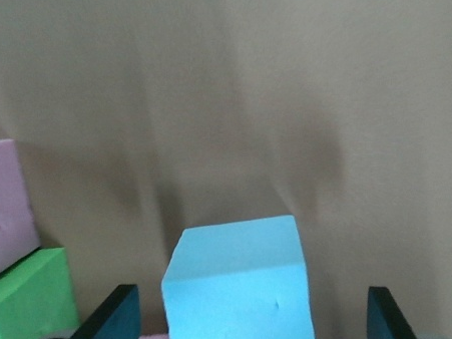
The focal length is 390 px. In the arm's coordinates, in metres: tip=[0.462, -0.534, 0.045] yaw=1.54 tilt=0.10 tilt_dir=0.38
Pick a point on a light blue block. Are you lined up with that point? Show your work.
Light blue block: at (239, 313)
Spot straight below the gripper: (253, 308)
Offset right in the picture ≈ -0.004 m
Offset up in the picture ≈ 0.007 m
Picture right, in the arm's axes = (cos(yaw), sin(yaw)) = (cos(1.54), sin(1.54)) = (0.031, 1.000)
Picture up, in the arm's axes = (-sin(yaw), cos(yaw)) = (-1.000, 0.031)
Move = offset right × picture right + offset up × picture up = -0.004 × (0.031, 1.000) + 0.007 × (-1.000, 0.031) = (-0.007, -0.004) m
Target = tip + move = (0.462, -0.534) + (-0.007, -0.004) = (0.455, -0.538) m
Length of the move = √((-0.007)² + (-0.004)²) = 0.008 m
Lined up (within 0.02 m)? 0.008 < 0.02, so yes
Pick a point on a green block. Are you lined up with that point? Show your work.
Green block: at (14, 303)
Spot straight below the gripper: (253, 308)
Offset right in the picture ≈ -0.103 m
Offset up in the picture ≈ 0.002 m
Picture right, in the arm's axes = (cos(yaw), sin(yaw)) = (cos(1.54), sin(1.54)) = (0.031, 1.000)
Picture up, in the arm's axes = (-sin(yaw), cos(yaw)) = (-1.000, 0.031)
Move = offset right × picture right + offset up × picture up = -0.103 × (0.031, 1.000) + 0.002 × (-1.000, 0.031) = (-0.005, -0.103) m
Target = tip + move = (0.462, -0.534) + (-0.005, -0.103) = (0.457, -0.637) m
Length of the move = √((-0.005)² + (-0.103)²) = 0.103 m
Lined up (within 0.02 m)? 0.103 ≥ 0.02, so no
